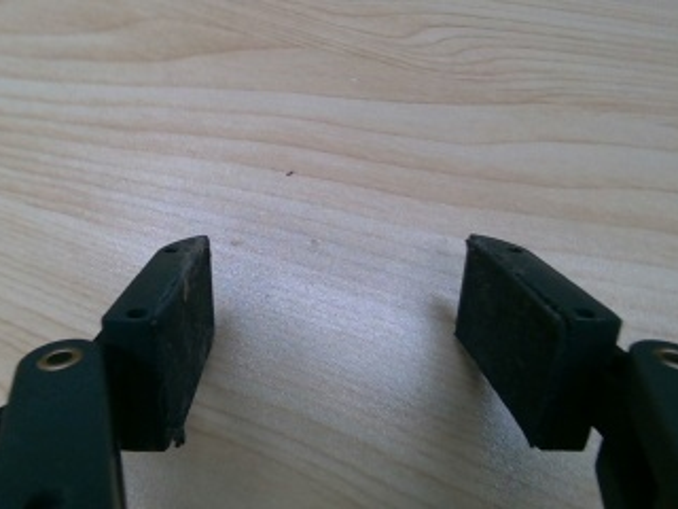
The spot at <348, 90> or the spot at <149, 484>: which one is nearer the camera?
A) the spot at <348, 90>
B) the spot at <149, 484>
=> B) the spot at <149, 484>
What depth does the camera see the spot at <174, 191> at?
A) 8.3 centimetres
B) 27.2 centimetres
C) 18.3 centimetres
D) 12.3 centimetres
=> D) 12.3 centimetres
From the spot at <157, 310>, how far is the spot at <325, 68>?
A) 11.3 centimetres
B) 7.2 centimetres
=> A) 11.3 centimetres
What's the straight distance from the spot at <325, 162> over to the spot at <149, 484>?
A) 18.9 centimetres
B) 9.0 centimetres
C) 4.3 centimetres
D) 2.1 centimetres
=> B) 9.0 centimetres
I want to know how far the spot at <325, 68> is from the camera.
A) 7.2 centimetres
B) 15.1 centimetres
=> B) 15.1 centimetres
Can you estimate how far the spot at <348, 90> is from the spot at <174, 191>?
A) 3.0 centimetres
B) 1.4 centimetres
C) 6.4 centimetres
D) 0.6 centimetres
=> C) 6.4 centimetres
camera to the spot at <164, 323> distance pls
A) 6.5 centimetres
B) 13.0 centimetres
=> A) 6.5 centimetres
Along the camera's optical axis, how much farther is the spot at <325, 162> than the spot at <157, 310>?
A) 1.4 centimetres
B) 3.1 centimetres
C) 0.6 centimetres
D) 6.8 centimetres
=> D) 6.8 centimetres
